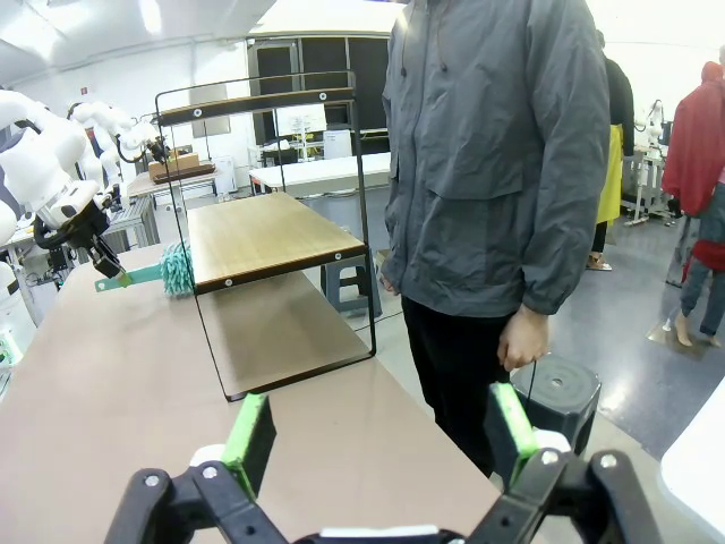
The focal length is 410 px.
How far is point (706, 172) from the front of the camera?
4.514ft

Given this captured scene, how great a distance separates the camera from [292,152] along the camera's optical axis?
18.751 feet

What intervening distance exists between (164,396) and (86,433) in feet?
0.41

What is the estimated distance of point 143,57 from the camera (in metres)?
4.57

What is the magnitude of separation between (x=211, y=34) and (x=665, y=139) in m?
6.01

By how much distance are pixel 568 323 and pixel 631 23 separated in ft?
16.02

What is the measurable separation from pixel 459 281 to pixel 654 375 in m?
1.62

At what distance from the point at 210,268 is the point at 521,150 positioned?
0.44 meters

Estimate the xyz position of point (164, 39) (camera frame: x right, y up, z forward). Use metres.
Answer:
(-2.722, 3.359, 4.432)

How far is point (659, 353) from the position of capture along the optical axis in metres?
1.72

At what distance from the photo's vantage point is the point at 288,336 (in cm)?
61.9

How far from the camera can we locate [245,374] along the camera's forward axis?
0.53 m

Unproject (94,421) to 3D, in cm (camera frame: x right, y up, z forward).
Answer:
(-35.6, -18.3, 43.8)

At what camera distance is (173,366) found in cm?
55.1

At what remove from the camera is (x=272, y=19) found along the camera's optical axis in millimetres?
5130

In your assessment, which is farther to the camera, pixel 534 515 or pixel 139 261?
pixel 139 261

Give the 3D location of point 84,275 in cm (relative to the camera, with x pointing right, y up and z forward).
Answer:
(-75.6, 2.0, 92.9)

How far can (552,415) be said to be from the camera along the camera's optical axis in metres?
1.02

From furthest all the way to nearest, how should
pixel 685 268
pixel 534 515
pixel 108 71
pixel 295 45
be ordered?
pixel 295 45 > pixel 108 71 > pixel 685 268 > pixel 534 515

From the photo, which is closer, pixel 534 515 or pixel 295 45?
pixel 534 515

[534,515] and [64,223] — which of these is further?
[64,223]

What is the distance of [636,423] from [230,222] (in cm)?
165.4

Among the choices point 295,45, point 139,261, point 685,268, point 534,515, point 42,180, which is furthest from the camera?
point 295,45
